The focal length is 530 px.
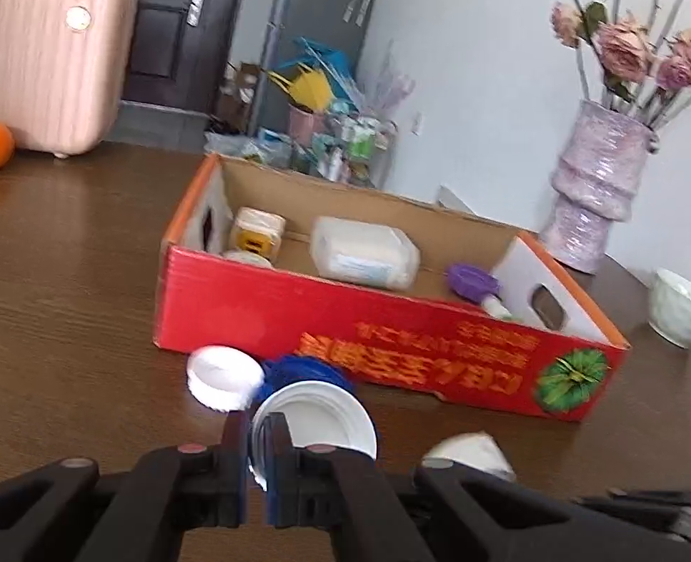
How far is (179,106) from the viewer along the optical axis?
14.982 feet

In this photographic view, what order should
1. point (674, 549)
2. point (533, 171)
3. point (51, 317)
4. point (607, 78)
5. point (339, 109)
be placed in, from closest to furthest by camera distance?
point (674, 549) → point (51, 317) → point (607, 78) → point (533, 171) → point (339, 109)

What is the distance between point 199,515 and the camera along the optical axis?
0.088m

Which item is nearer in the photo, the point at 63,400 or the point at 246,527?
the point at 246,527

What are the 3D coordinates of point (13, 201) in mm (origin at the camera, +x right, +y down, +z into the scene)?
(-313, -79, 434)

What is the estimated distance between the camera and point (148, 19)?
13.544 ft

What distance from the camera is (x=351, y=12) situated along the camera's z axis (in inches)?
114.51

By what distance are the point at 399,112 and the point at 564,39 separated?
1621 mm

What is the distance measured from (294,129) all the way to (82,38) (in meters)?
2.454

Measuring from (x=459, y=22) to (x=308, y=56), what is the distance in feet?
3.991

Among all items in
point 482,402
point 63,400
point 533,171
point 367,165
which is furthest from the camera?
point 367,165

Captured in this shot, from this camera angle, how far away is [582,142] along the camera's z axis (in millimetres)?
706

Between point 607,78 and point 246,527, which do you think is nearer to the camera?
point 246,527

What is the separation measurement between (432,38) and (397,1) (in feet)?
2.225

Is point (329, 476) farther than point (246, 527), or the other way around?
point (246, 527)

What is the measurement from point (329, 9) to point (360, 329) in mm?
3038

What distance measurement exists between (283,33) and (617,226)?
2530 mm

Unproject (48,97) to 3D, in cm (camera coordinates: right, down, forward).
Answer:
(-33.4, -21.6, 52.0)

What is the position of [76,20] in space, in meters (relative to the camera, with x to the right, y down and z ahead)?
(-0.286, -0.295, 0.488)

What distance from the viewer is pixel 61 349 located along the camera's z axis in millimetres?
282

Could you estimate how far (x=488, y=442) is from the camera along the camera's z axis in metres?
0.263

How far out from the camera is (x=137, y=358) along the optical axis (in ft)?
0.984

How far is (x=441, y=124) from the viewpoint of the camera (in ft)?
6.067
